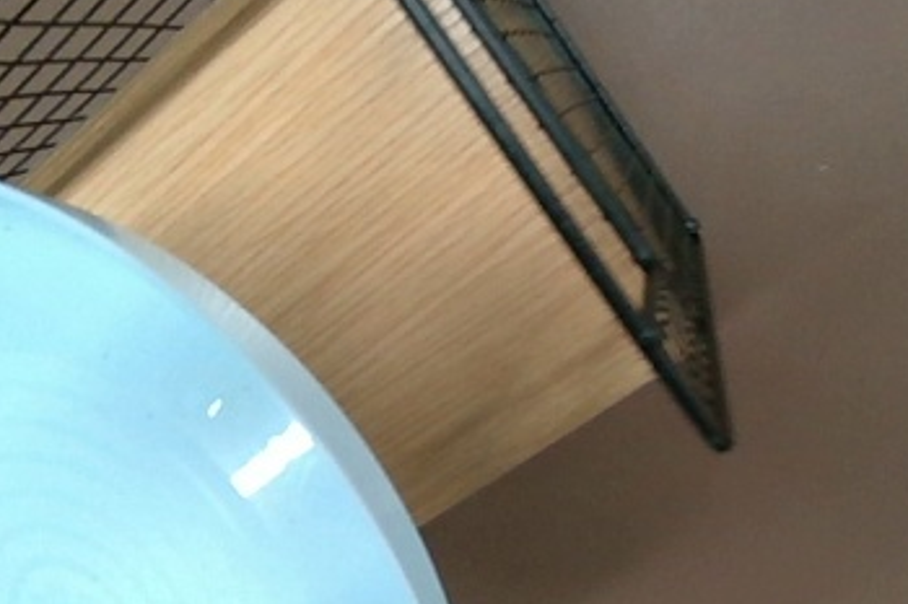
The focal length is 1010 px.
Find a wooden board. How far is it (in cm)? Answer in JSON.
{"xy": [297, 149], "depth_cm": 27.7}
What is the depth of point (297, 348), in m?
0.30
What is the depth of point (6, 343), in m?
0.18
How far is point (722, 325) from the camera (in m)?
0.44
